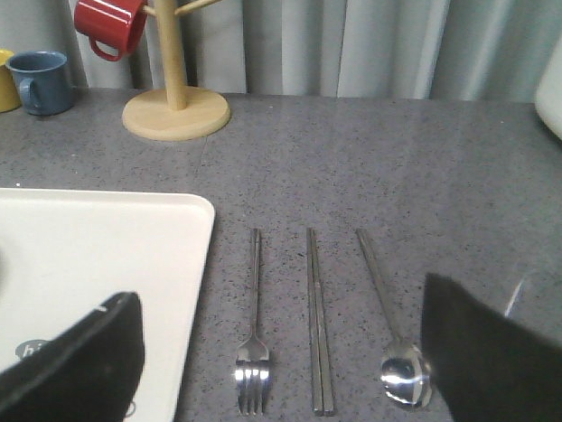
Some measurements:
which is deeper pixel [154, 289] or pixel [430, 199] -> Pixel [430, 199]
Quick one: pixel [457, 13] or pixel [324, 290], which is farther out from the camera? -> Pixel [457, 13]
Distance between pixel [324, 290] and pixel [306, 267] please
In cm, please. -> 3 centimeters
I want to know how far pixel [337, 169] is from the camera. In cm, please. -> 54 centimeters
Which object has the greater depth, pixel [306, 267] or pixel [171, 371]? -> Pixel [306, 267]
